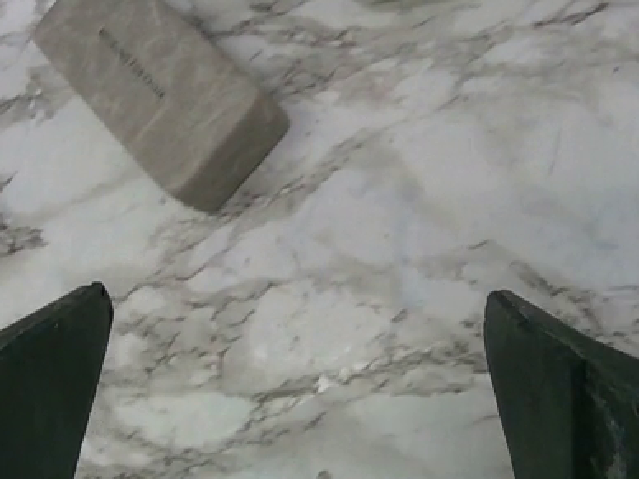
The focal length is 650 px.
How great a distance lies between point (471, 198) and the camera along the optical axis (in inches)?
10.75

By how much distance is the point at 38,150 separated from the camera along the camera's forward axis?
0.387 metres

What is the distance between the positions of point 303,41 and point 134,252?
0.461 ft

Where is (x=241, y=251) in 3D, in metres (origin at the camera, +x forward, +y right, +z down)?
(0.312, -0.038, 0.005)

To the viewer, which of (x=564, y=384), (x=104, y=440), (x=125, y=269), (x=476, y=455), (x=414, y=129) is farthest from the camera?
(x=125, y=269)

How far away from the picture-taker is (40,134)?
39.0 cm

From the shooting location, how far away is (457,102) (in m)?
0.286

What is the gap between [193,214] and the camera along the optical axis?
0.329m

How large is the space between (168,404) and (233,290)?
0.062 metres

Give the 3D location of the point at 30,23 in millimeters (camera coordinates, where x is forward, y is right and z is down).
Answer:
(421, -192, -143)

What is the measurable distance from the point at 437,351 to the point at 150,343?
14.3cm

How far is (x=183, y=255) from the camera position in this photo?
1.067 ft

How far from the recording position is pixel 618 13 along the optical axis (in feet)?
0.874

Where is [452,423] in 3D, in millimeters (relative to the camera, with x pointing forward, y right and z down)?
(254, 52, 72)

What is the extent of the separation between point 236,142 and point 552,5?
6.01 inches

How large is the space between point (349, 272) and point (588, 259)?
0.098 metres

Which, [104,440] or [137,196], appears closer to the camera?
[104,440]

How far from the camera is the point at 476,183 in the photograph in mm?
274

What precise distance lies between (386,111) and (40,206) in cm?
21.2

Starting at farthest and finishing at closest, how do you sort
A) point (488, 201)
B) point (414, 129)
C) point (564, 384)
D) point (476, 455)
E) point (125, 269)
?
point (125, 269) > point (414, 129) > point (488, 201) > point (476, 455) > point (564, 384)

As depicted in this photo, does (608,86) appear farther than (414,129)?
No

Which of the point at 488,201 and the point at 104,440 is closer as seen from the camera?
the point at 488,201

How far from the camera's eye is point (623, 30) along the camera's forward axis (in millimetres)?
264
